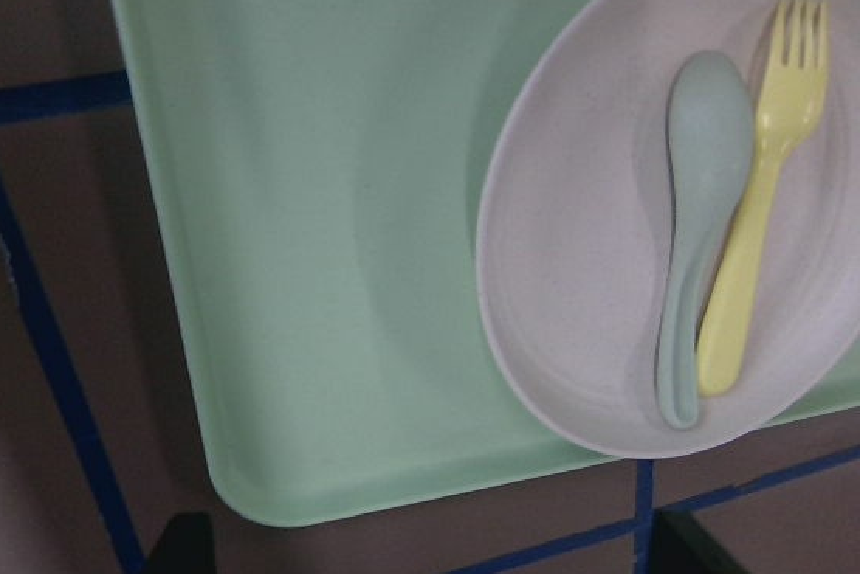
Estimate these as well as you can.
sideways and up-down fingertip shift to the spoon at [710, 110]:
Right 4.5 in, then up 4.1 in
the yellow fork at [795, 76] left-right relation to gripper:
Right
Up or down in image to aim the gripper at the yellow fork at [795, 76]:
Up
the yellow fork at [795, 76] offset from the gripper tips along pointing direction:
5.7 in
the spoon at [710, 110] z distance from camera:
10.9 in
